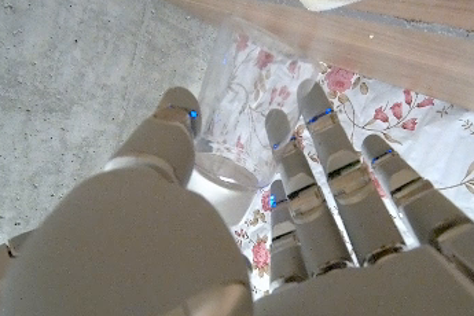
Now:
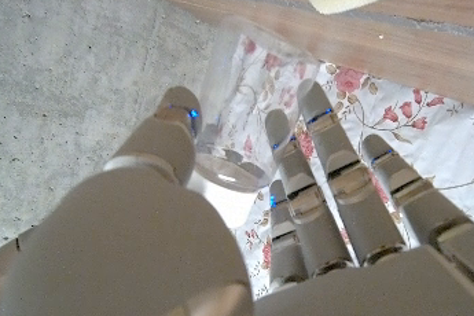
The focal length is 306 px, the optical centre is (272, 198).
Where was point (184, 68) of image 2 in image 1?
[174, 64]
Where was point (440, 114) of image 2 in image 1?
[430, 115]
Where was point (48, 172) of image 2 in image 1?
[32, 169]
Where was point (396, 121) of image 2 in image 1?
[386, 122]
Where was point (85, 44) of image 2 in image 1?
[71, 38]
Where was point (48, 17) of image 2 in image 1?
[32, 8]
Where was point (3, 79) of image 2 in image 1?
out of view
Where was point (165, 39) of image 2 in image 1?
[154, 34]
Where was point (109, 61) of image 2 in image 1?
[96, 55]
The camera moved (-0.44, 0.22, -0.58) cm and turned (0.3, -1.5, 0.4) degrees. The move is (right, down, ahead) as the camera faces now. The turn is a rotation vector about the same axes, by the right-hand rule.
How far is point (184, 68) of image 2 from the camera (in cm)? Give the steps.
In image 1: (174, 64)
Lens distortion: small, but non-square pixels can throw off triangulation
Depth ≈ 81.2 cm
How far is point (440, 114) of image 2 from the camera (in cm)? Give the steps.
In image 1: (430, 115)
Lens distortion: small, but non-square pixels can throw off triangulation
Depth ≈ 48.1 cm
